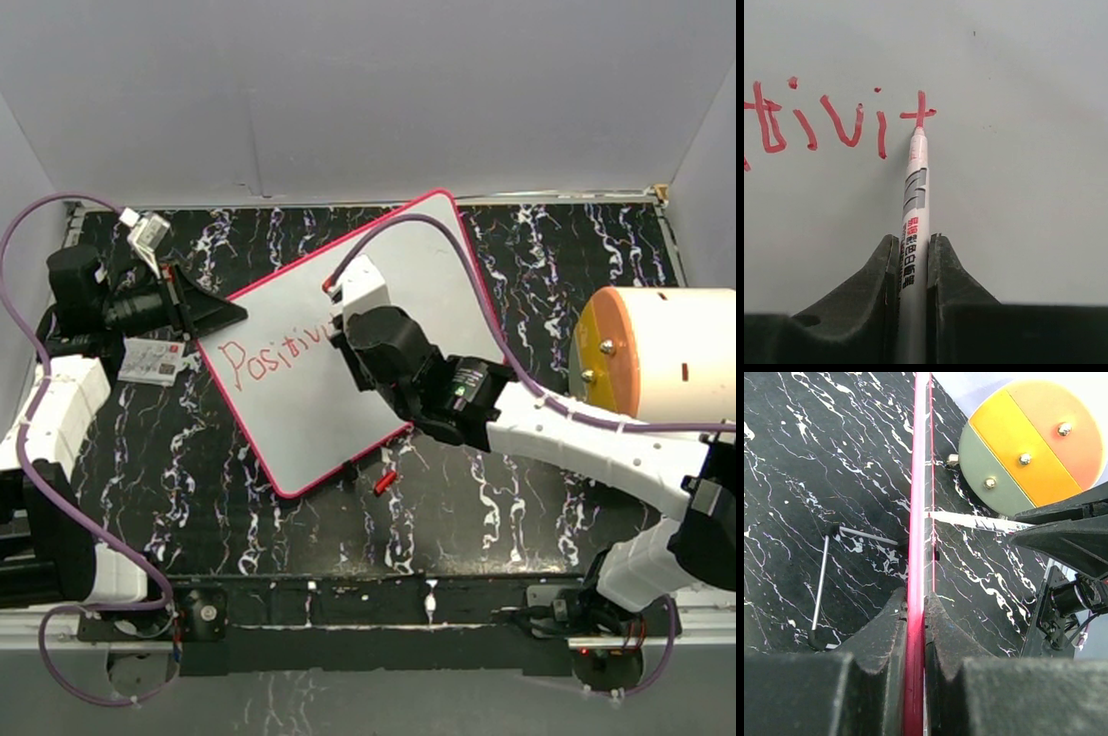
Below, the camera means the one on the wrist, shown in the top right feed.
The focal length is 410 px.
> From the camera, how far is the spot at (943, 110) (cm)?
Maybe 20 cm.
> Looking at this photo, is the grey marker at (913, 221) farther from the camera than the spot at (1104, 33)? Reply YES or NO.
NO.
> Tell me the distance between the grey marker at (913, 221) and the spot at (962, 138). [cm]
About 8 cm.
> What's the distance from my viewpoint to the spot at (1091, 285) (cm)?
27 cm, roughly.
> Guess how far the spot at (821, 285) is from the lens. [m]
The camera is 0.25 m from the spot at (821, 285).
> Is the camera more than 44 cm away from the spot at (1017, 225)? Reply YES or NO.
NO.
